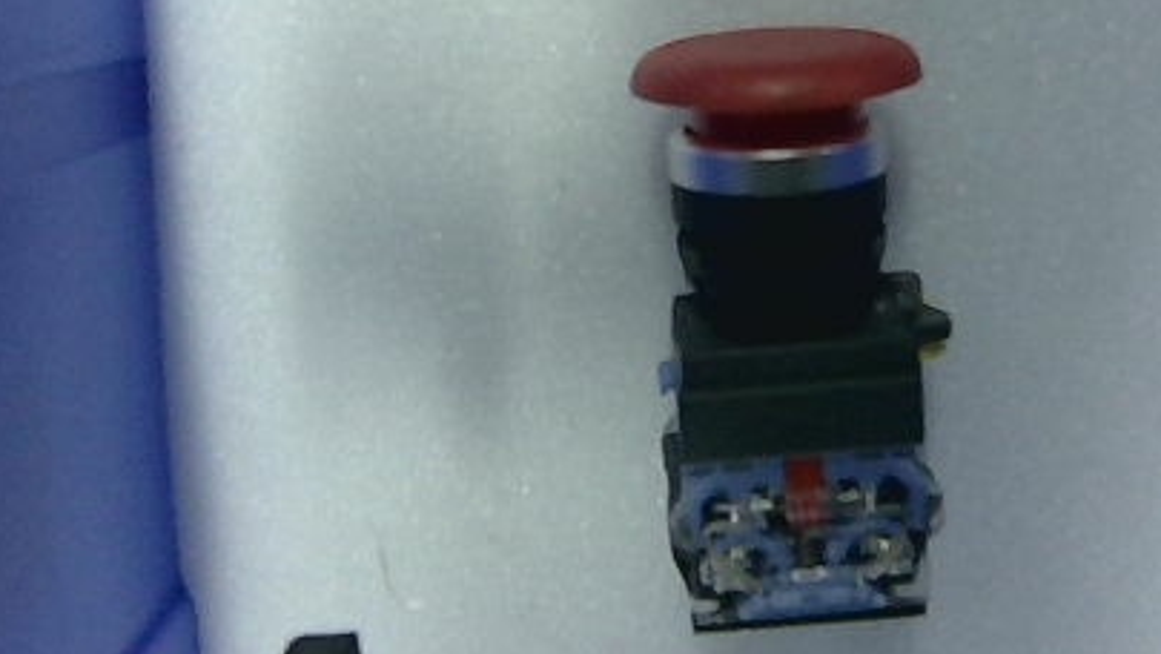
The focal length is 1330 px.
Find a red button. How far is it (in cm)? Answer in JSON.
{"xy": [758, 90], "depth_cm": 16.3}
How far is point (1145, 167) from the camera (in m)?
0.200
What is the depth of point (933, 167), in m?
0.201
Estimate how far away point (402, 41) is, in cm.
19.6
